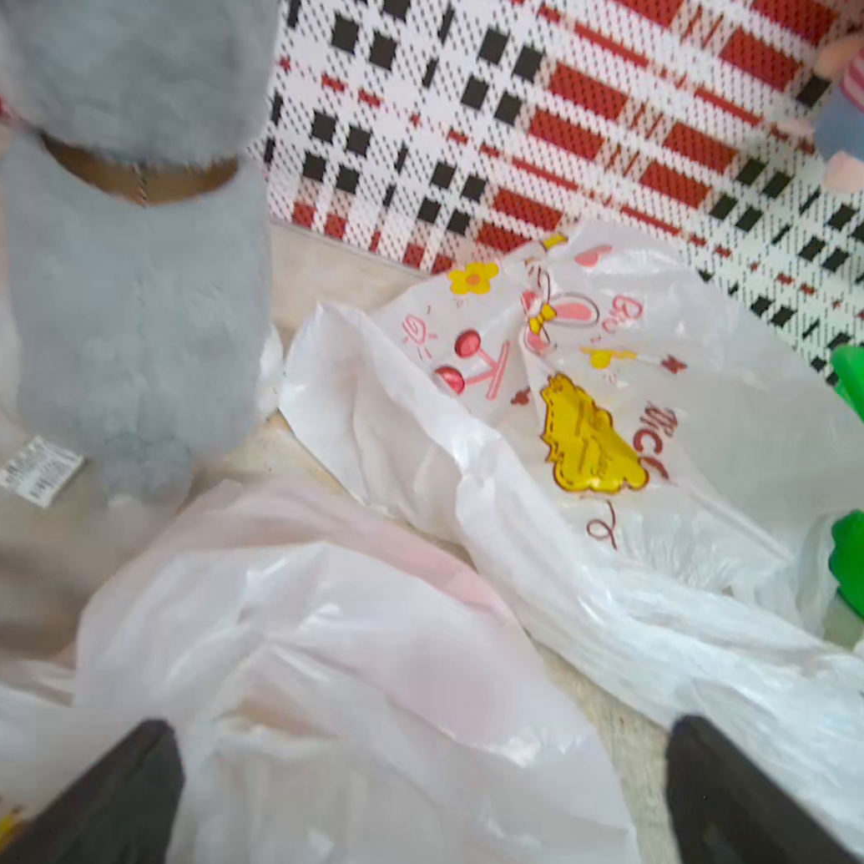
What direction should the gripper shift laterally to get farther from the bag at 563,407? -> Left.
Thinking about the grey plush toy, would the bag at 563,407 need to go farther away from the camera or closer to the camera to end up in the same spot? -> Closer.
To place the grey plush toy at the bag at 563,407, which direction across the image would it travel, left or right? -> Right.
Is the bag at 563,407 down or up from the grey plush toy, going by the image? -> Down.
